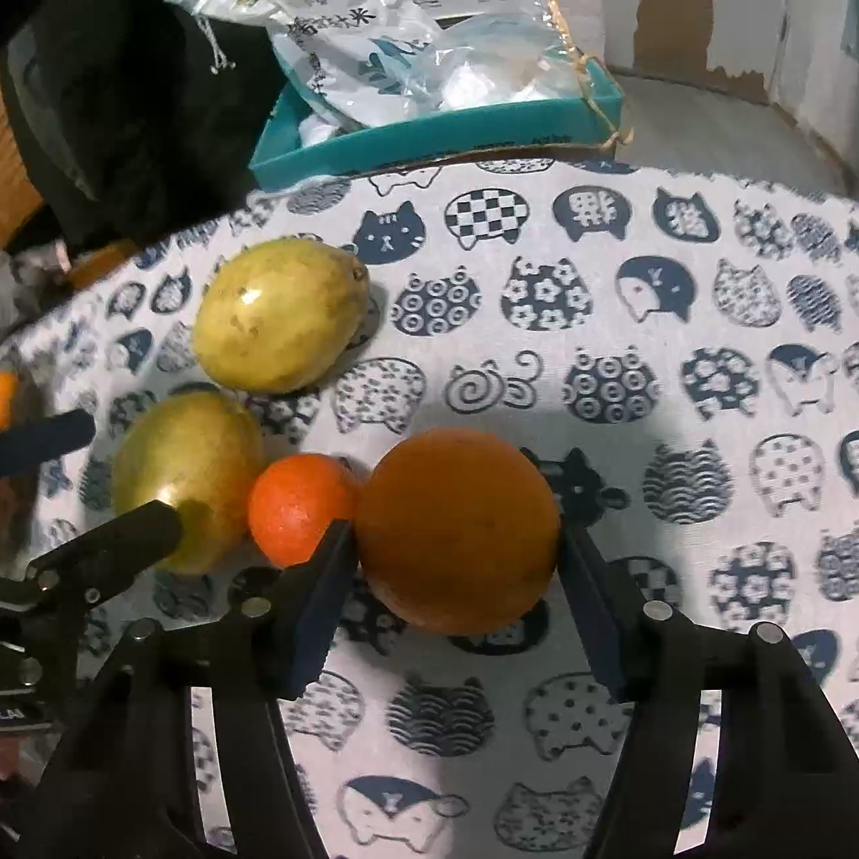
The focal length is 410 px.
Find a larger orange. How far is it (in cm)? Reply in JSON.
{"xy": [457, 517], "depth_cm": 10.2}
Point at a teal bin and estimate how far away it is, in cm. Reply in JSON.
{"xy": [281, 162], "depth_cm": 28.8}
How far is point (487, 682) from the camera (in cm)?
12.8
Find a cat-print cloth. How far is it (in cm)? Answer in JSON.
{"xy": [725, 368], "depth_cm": 15.2}
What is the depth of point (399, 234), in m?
0.188
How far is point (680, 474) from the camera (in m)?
0.143
